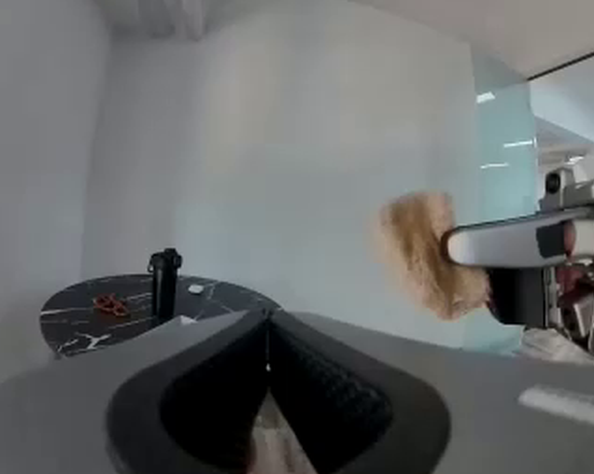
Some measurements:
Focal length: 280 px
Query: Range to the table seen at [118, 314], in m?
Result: 0.78
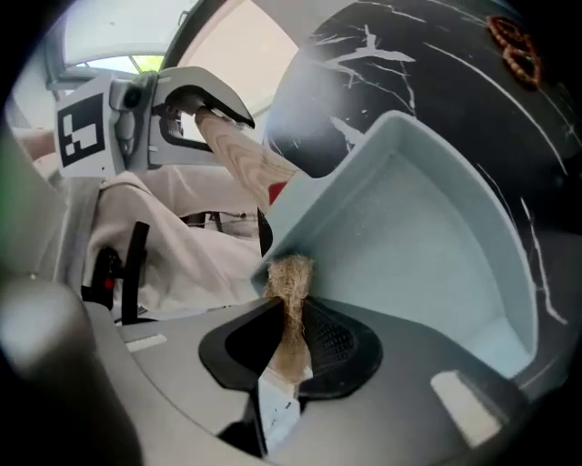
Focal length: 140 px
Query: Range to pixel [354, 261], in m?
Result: 0.09
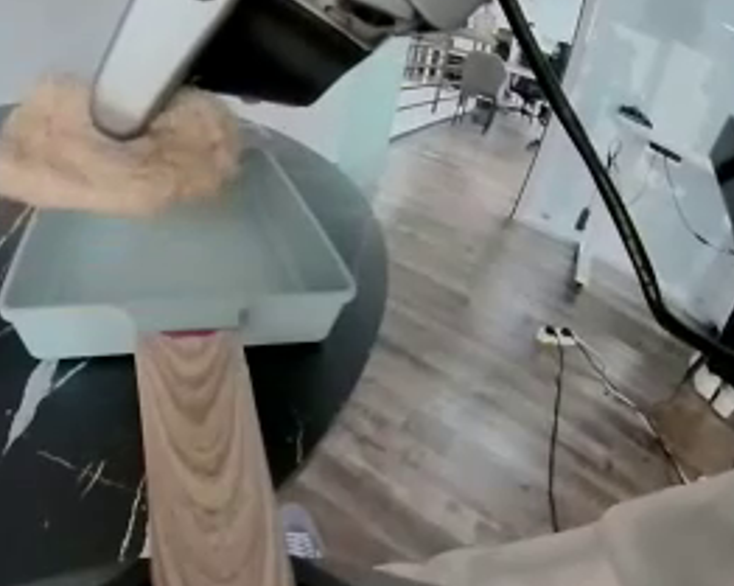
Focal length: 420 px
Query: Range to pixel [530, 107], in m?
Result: 4.56
